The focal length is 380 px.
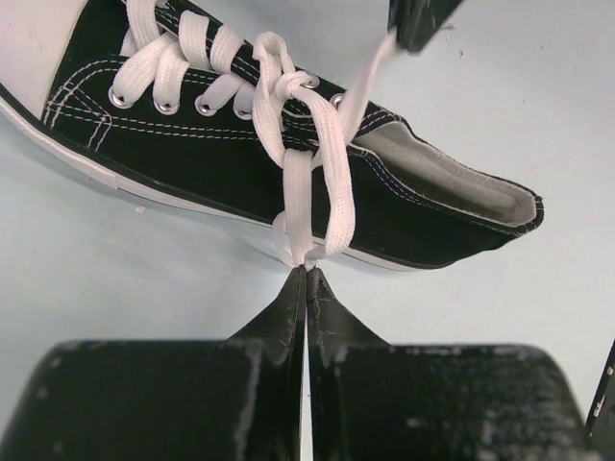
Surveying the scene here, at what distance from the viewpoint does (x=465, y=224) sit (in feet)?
0.532

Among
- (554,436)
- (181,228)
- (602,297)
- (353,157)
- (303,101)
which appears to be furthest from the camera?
(602,297)

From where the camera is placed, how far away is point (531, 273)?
0.789 ft

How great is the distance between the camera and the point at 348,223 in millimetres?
128

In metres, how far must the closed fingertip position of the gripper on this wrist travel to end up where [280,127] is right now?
0.059

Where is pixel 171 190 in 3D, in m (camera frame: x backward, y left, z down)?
(-0.167, 0.062, -0.019)

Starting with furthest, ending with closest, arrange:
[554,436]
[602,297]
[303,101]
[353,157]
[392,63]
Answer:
1. [602,297]
2. [392,63]
3. [353,157]
4. [303,101]
5. [554,436]

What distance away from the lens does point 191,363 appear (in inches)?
1.32

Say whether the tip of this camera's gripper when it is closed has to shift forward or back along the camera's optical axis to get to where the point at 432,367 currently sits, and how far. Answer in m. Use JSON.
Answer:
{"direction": "back", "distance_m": 0.116}

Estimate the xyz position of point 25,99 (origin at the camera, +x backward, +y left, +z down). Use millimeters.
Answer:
(-146, 112, -53)

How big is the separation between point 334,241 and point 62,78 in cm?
12.2

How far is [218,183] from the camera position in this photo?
16.7cm

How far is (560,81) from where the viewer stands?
0.244 m

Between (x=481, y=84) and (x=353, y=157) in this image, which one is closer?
(x=353, y=157)

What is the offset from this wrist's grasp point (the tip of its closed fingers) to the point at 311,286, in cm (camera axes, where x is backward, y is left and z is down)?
(2.7, -0.2, 0.0)

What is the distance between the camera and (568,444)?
30 mm

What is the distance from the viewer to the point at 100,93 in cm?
14.7

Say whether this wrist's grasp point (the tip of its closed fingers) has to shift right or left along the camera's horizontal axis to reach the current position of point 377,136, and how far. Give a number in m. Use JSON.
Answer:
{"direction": "right", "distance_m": 0.029}

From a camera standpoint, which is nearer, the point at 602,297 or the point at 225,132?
the point at 225,132

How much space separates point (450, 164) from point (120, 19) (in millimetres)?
144

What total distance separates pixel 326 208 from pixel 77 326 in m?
0.135

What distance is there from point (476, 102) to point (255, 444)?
9.56 inches

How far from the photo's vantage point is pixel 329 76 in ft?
0.687

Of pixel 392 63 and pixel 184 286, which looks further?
pixel 392 63

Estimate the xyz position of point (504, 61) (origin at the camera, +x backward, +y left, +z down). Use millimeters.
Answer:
(-235, -123, -108)

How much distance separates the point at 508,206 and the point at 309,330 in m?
0.117

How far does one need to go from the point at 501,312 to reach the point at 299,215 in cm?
16.5
